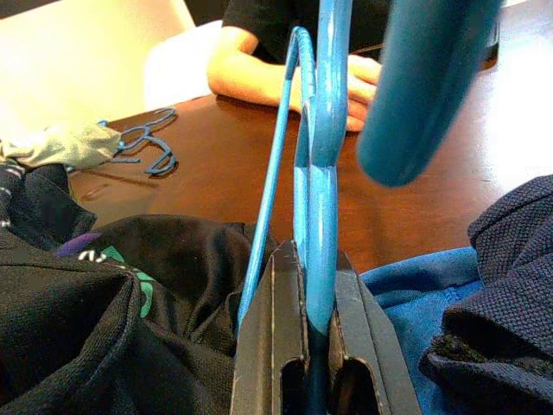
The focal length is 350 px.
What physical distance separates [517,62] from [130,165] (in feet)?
1.549

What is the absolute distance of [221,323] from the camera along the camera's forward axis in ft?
0.611

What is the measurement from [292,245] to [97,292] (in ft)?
0.197

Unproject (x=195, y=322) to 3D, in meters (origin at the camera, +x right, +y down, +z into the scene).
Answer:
(-0.046, 0.070, 0.201)

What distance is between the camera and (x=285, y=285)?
75mm

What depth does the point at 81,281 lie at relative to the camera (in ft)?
0.337

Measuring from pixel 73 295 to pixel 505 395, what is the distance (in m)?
0.128

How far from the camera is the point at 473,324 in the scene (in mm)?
115

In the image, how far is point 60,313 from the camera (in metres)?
0.099

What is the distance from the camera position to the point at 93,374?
0.270 ft

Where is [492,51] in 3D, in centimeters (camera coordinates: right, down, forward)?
(22.8, -15.7, 37.0)

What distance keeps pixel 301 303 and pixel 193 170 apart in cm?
36.1

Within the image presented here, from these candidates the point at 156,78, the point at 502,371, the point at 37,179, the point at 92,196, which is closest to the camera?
the point at 502,371

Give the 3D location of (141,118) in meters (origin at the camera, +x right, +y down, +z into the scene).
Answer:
(-0.257, -0.158, 0.669)

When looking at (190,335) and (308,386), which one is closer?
(308,386)

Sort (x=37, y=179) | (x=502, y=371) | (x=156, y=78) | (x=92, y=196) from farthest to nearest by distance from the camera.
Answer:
(x=156, y=78) → (x=92, y=196) → (x=37, y=179) → (x=502, y=371)

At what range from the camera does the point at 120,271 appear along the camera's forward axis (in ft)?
0.348

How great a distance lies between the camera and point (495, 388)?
0.336ft

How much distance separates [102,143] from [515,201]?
322mm

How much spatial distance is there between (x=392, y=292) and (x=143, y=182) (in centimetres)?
34.4

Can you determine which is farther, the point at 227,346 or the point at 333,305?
the point at 227,346

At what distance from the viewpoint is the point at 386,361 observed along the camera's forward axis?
0.060 meters

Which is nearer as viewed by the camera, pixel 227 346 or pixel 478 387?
pixel 478 387
